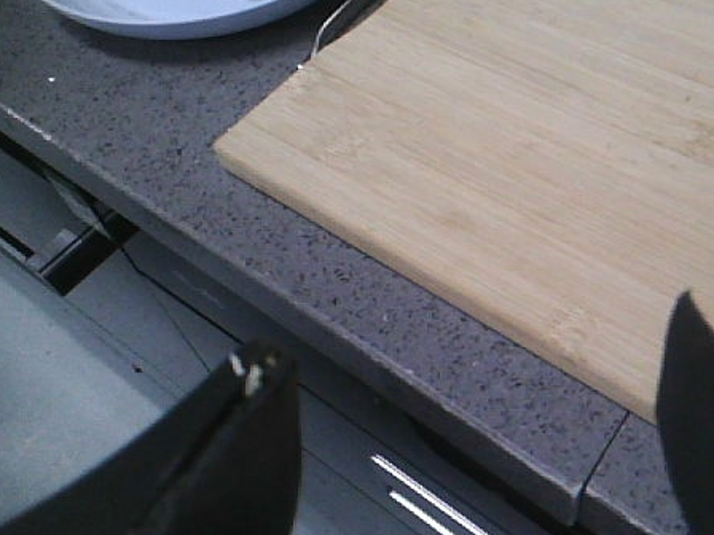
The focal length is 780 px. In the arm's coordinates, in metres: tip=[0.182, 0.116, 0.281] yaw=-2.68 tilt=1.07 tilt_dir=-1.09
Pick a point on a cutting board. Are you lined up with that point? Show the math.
Cutting board: pixel (644, 129)
Spot straight below the gripper: below the image
Error right in the image ≈ 0.073 m
Error up in the image ≈ 0.195 m
Image right, in the arm's axes = (cos(yaw), sin(yaw)) = (cos(-2.68), sin(-2.68)) = (-0.895, -0.445)
Image up, in the arm's axes = (-sin(yaw), cos(yaw)) = (0.445, -0.895)
Move = error right × image right + error up × image up = 0.073 × (-0.895, -0.445) + 0.195 × (0.445, -0.895) = (0.021, -0.207) m
Goal = tip + move = (0.182, 0.116) + (0.021, -0.207) = (0.203, -0.091) m
Length of the move = √(0.021² + (-0.207)²) = 0.208 m
Lined up (within 0.02 m)? 0.208 ≥ 0.02, so no
